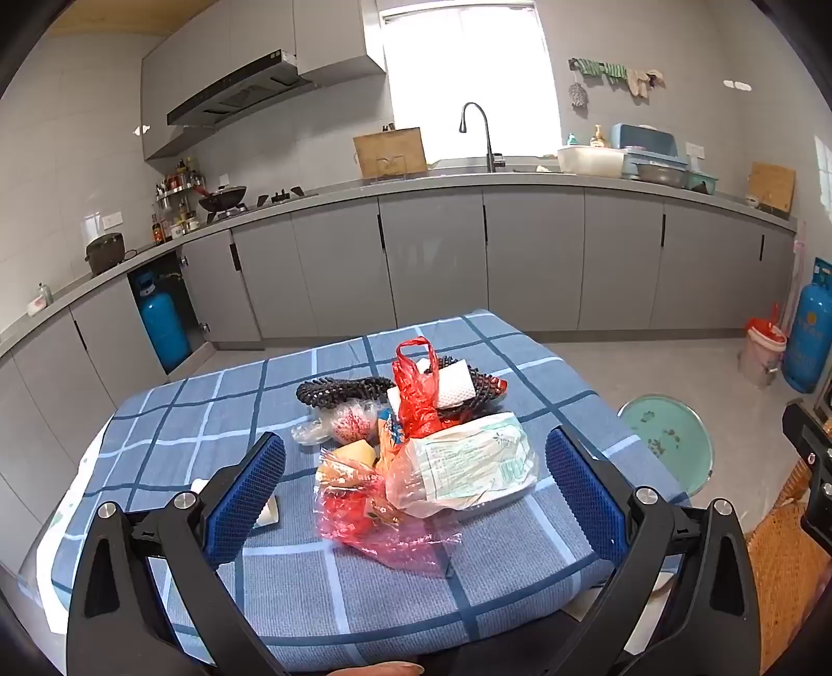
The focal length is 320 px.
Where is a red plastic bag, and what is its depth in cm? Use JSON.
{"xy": [420, 421], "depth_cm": 34.4}
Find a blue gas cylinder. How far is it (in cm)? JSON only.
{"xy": [157, 311], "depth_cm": 141.8}
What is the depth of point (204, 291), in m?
1.600
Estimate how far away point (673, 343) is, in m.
1.246
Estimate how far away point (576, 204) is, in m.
1.081
